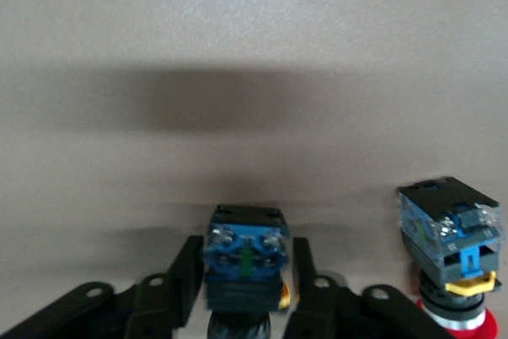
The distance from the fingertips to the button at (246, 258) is 1.1 inches.
